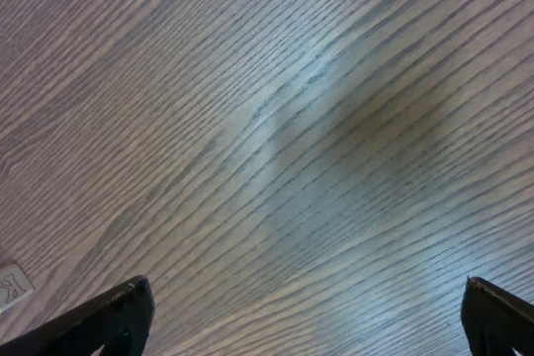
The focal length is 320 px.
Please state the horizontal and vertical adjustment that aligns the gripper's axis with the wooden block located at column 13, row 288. 25.0 cm left and 12.8 cm down
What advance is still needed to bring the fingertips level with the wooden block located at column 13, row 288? 13.3 cm
